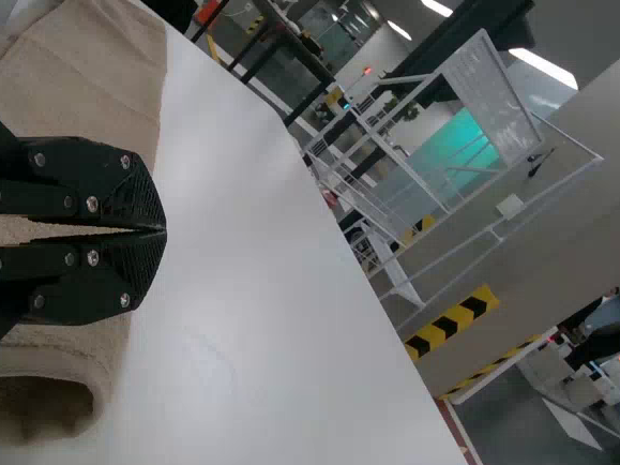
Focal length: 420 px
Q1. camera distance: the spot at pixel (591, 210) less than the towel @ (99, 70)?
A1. nope

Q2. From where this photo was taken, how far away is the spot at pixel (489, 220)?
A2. 7.8 ft

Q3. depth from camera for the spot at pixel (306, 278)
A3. 1.9 ft

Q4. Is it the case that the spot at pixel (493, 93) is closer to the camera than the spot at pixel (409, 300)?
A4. yep

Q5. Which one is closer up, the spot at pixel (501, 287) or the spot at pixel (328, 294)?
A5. the spot at pixel (328, 294)

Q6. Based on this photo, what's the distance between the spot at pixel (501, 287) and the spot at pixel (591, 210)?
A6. 1.8 ft

